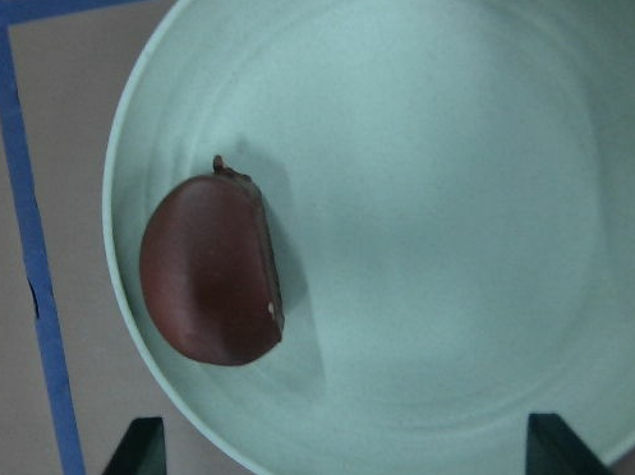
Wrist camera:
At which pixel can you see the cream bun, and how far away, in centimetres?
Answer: I don't see any cream bun in this image.
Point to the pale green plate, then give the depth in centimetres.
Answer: (459, 165), 20.1 cm
